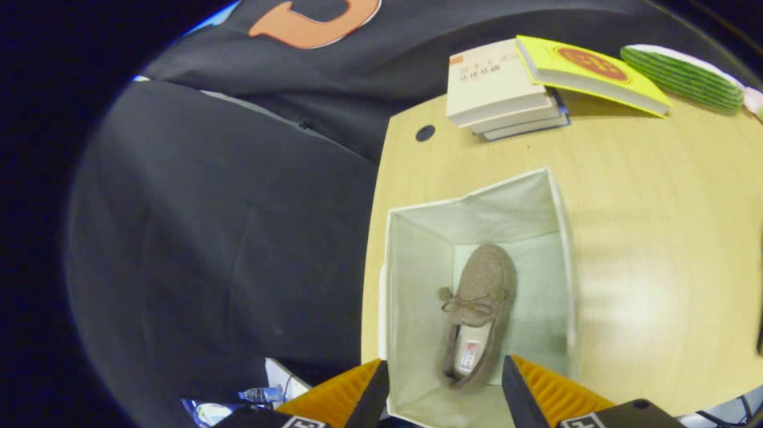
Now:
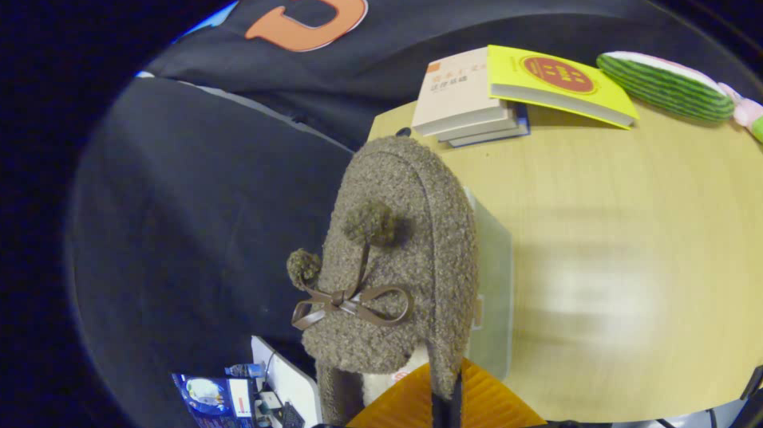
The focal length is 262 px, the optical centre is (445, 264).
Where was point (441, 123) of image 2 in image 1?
[480, 112]
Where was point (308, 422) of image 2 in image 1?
out of view
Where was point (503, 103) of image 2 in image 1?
[546, 89]
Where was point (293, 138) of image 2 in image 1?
[300, 144]
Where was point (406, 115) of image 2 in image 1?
[431, 111]
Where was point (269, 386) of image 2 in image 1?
hidden
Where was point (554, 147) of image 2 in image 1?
[597, 136]
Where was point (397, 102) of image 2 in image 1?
[412, 101]
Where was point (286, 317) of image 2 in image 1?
[304, 336]
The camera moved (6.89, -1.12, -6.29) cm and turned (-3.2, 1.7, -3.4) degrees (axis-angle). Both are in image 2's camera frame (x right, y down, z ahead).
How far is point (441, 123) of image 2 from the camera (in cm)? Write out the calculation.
Match in image 1: (480, 112)
Lens distortion: too large to triangulate
Estimated depth ≈ 39.7 cm
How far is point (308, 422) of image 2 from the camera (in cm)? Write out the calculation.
Match in image 1: out of view, so can't triangulate
Estimated depth ≈ 59.2 cm
